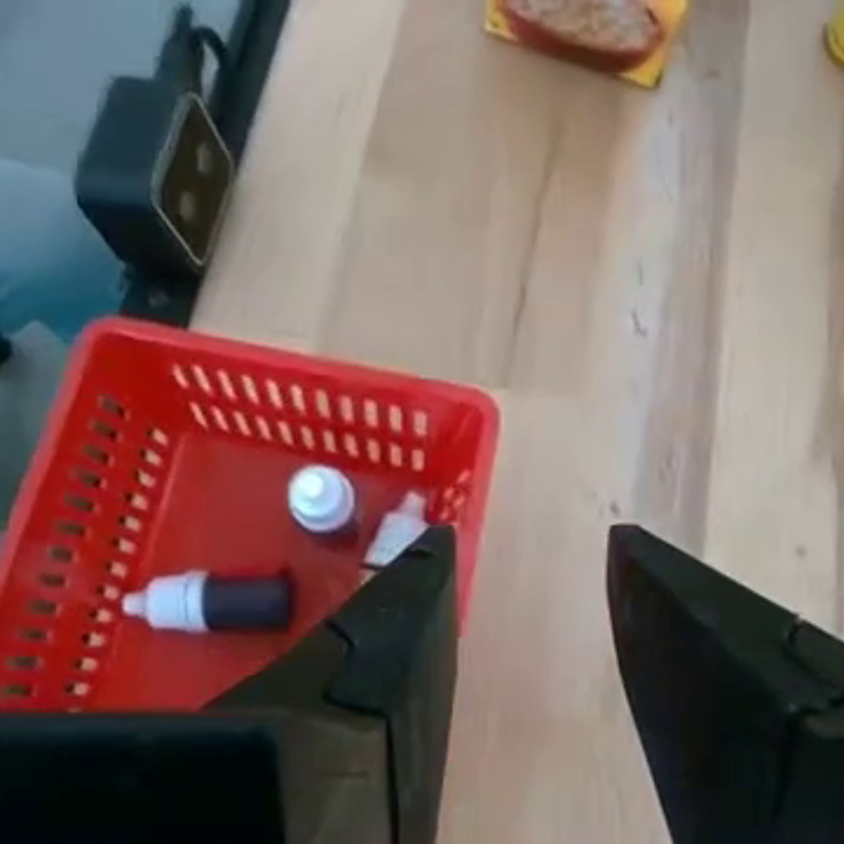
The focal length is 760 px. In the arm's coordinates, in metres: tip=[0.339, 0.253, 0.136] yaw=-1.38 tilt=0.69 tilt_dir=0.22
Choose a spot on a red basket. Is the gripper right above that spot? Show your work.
Red basket: at (195, 413)
Spot straight below the gripper: (502, 628)
Offset right in the image ≈ -0.095 m
Offset up in the image ≈ 0.062 m
Image right, in the arm's axes = (cos(yaw), sin(yaw)) = (cos(-1.38), sin(-1.38)) = (0.190, -0.982)
Image up, in the arm's axes = (-sin(yaw), cos(yaw)) = (0.982, 0.190)
Move = offset right * image right + offset up * image up = -0.095 * (0.190, -0.982) + 0.062 * (0.982, 0.190) = (0.043, 0.105) m
Target = tip + move = (0.339, 0.253) + (0.043, 0.105) = (0.382, 0.358) m
Distance to move = sqrt(0.043^2 + 0.105^2) = 0.113 m
Lined up (within 0.02 m)? 0.113 >= 0.02, so no
